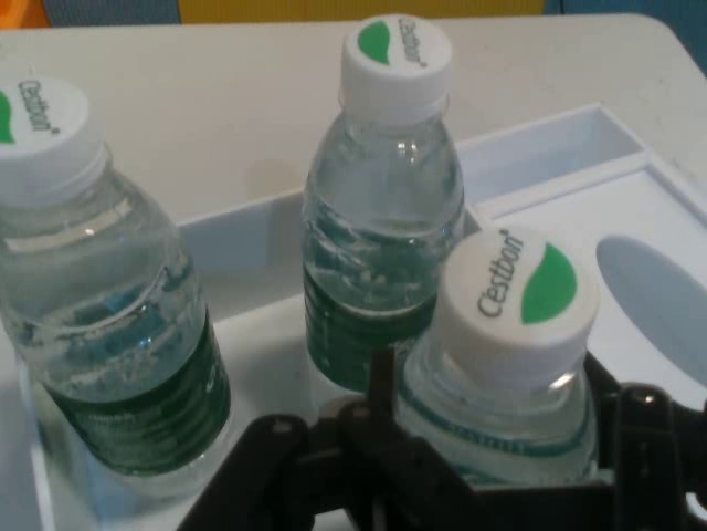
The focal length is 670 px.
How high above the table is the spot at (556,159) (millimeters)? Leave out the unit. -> 51
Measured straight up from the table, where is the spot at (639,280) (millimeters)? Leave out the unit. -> 67
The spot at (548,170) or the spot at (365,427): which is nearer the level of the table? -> spot at (548,170)
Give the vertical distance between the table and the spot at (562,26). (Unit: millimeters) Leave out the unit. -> 0
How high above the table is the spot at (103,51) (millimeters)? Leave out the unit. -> 0
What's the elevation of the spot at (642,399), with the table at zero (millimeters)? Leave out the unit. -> 173
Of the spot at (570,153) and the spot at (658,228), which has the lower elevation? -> spot at (570,153)
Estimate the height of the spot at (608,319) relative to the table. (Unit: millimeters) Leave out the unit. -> 73
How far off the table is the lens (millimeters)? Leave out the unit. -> 288
